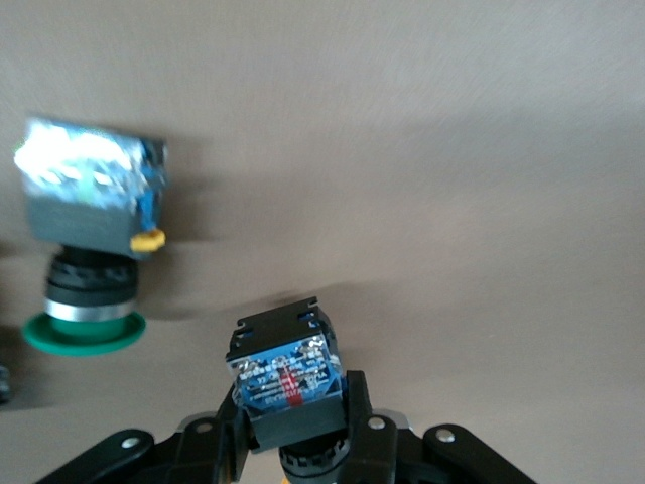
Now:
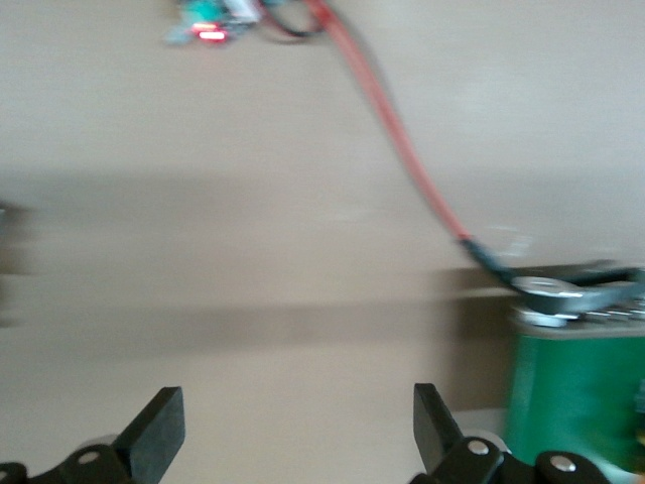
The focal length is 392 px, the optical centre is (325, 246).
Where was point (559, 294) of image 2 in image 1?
out of view
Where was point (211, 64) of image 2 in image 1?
out of view
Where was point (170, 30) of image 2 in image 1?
out of view
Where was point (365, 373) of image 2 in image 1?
out of view
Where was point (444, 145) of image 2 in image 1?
out of view
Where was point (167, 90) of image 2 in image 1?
out of view
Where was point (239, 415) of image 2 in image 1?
[496, 410]
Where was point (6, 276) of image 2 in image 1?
[186, 246]
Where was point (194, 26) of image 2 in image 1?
out of view
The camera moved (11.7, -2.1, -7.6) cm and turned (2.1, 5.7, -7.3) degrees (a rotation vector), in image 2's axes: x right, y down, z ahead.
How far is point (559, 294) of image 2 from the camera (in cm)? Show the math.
Same point in image 1: out of view, so can't triangulate
Depth: about 20.9 cm
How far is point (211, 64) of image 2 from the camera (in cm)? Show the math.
Same point in image 1: out of view, so can't triangulate
Depth: about 21.6 cm
